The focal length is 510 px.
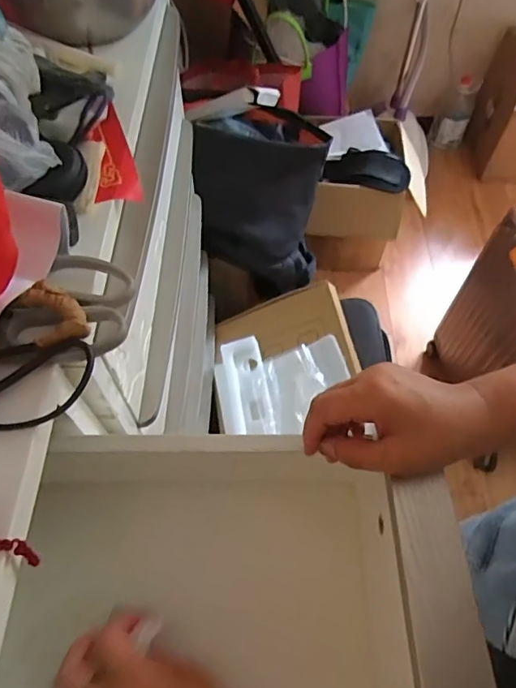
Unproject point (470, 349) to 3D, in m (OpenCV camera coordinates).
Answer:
(0.551, 0.013, 1.308)

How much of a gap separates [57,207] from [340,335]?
798mm

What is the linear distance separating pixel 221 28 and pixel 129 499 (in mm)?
1609

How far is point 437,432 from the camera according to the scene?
33.0 cm

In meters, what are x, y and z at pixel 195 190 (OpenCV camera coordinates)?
(-0.124, -0.303, 0.986)

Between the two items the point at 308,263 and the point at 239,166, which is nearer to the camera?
the point at 239,166

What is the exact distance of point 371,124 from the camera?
56.66 inches

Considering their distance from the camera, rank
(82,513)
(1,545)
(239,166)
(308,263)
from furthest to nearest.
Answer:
1. (308,263)
2. (239,166)
3. (82,513)
4. (1,545)

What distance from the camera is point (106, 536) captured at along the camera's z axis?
460 millimetres

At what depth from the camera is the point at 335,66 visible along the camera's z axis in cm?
138.4

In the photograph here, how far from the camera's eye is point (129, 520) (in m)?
0.470

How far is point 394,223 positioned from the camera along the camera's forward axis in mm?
1417

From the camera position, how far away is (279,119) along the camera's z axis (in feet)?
3.671

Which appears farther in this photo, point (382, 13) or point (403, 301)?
point (403, 301)

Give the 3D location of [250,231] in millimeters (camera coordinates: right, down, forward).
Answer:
(-17, -250, 1115)

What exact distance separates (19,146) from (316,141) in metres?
0.868

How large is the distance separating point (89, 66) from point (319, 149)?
0.636 meters

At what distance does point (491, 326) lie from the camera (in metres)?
1.205

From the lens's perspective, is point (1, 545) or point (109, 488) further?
point (109, 488)

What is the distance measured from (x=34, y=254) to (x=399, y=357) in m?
1.258

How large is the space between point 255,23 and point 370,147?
1.508 feet

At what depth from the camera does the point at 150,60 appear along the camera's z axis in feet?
2.194

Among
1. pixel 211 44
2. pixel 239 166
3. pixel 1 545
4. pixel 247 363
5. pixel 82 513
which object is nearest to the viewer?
pixel 1 545
